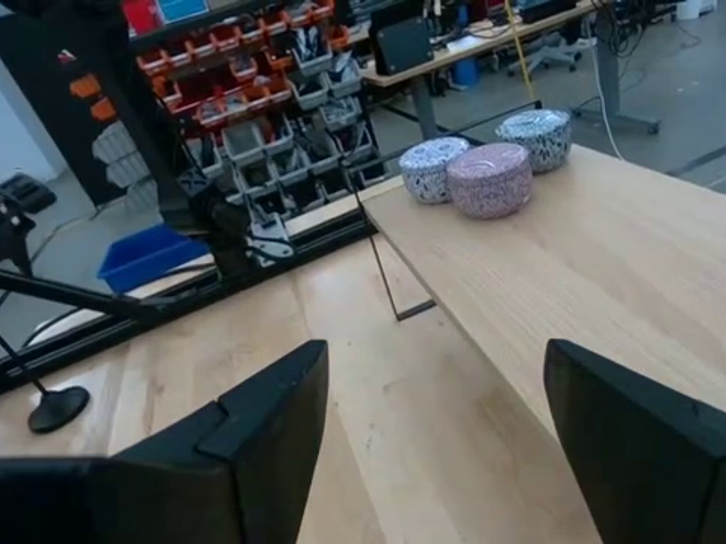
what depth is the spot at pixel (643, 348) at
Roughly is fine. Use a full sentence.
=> The camera sees the spot at pixel (643, 348) at a depth of 220 mm.
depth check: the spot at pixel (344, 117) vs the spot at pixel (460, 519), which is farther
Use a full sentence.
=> Out of the spot at pixel (344, 117) and the spot at pixel (460, 519), the one further from the camera is the spot at pixel (344, 117).
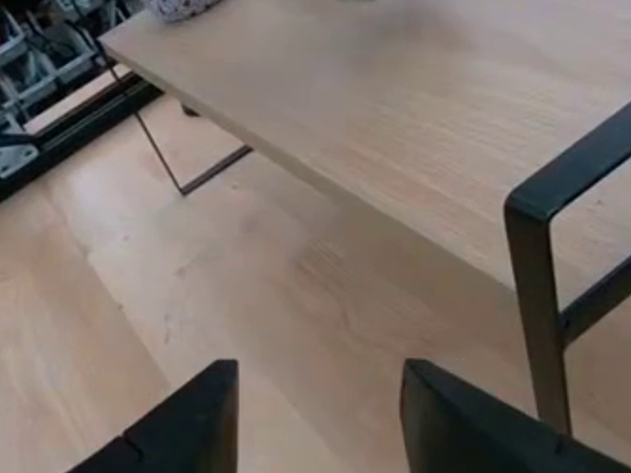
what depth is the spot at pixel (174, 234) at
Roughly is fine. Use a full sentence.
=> The camera sees the spot at pixel (174, 234) at a depth of 489 mm.
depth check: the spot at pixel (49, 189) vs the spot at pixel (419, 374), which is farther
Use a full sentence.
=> Out of the spot at pixel (49, 189) and the spot at pixel (419, 374), the one further from the camera is the spot at pixel (49, 189).
